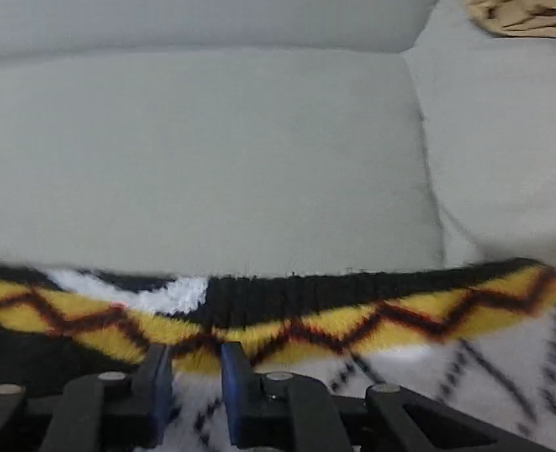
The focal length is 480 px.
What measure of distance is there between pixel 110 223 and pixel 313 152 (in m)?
0.120

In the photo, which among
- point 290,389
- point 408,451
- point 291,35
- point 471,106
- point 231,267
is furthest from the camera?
point 291,35

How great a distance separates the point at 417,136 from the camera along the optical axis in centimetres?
28.9

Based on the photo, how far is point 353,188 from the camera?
25.8cm

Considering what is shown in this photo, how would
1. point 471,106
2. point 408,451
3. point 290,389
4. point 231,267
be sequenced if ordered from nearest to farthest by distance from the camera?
1. point 408,451
2. point 290,389
3. point 231,267
4. point 471,106

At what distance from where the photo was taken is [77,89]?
32.1cm

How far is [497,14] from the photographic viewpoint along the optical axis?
0.305 m

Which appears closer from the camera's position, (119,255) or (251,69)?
(119,255)

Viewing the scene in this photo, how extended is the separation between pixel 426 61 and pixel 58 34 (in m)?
0.322

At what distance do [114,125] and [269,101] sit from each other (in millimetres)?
101

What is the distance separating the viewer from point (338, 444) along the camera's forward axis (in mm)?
69

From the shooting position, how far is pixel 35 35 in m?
0.393

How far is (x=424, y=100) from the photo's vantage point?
1.027 feet

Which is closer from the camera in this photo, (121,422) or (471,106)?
(121,422)

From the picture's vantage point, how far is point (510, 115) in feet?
0.881

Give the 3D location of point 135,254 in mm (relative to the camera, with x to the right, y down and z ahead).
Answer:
(-68, 14, 225)

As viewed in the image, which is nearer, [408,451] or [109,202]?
[408,451]

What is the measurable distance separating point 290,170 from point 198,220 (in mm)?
60

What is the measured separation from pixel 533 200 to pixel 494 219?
2.5cm

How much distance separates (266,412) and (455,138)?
0.240m

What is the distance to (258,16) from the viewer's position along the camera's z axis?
390mm

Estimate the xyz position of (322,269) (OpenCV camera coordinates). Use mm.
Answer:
(21, 20, 223)

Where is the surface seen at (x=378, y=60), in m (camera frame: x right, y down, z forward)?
(0.080, -0.125, 0.352)
